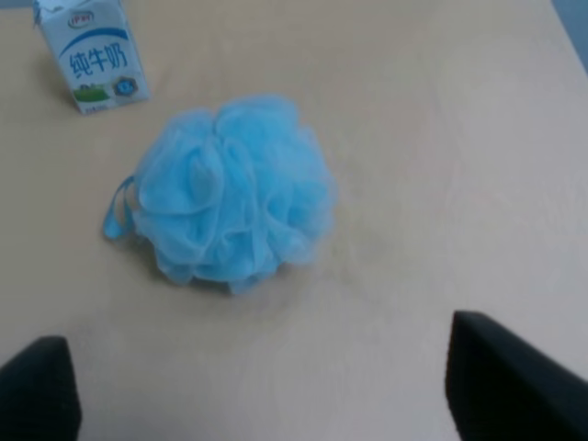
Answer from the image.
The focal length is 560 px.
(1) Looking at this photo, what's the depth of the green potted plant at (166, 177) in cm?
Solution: no green potted plant visible
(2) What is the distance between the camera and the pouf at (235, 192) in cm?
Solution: 34.1
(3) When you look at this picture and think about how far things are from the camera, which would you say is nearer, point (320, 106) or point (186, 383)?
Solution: point (186, 383)
